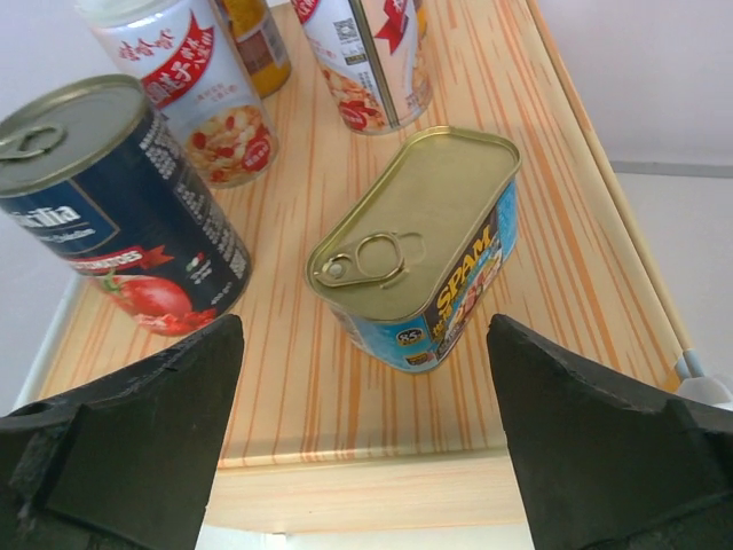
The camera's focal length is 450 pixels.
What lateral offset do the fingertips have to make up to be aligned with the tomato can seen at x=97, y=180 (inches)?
Left: 3.9 in

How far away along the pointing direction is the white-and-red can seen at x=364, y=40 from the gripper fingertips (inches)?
Roughly 6.7 in

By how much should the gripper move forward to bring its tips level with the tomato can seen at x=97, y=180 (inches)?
Roughly 1.9 in

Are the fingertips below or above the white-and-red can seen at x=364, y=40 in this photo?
Below

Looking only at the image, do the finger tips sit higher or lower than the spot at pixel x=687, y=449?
Higher

